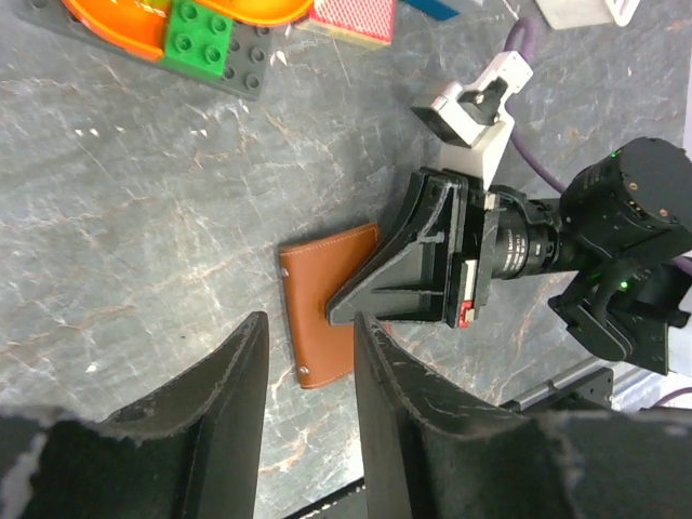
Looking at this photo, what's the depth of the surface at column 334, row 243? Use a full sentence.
The range from the camera to the surface at column 334, row 243 is 323 millimetres.
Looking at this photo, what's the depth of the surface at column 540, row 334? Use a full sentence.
The range from the camera to the surface at column 540, row 334 is 512 millimetres.
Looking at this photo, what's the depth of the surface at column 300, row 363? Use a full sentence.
The range from the camera to the surface at column 300, row 363 is 330 millimetres.
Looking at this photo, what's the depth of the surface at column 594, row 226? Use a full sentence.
The range from the camera to the surface at column 594, row 226 is 305 millimetres.
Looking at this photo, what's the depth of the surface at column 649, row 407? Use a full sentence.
The range from the camera to the surface at column 649, row 407 is 683 millimetres.
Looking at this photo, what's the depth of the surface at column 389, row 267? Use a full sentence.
The range from the camera to the surface at column 389, row 267 is 322 millimetres.
